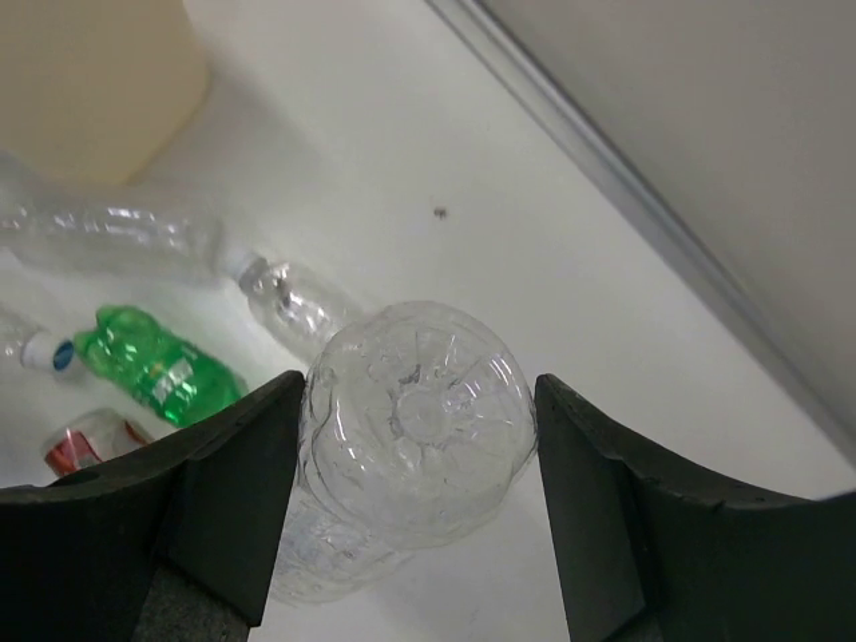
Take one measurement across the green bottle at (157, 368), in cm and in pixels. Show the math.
Physical span ≈ 5.5 cm
Endpoints: (136, 400), (178, 338)
Apparent span = √((178 - 136)² + (400 - 338)²) = 75 px
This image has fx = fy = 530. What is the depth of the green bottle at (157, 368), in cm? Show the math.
Distance = focal length · physical span / apparent span = 530 · 5.5 / 75 = 38.9 cm
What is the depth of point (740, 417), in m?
0.51
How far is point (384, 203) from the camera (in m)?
0.50
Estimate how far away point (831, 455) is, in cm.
51.2
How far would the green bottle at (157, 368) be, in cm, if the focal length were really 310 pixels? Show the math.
Distance = focal length · physical span / apparent span = 310 · 5.5 / 75 = 22.7 cm
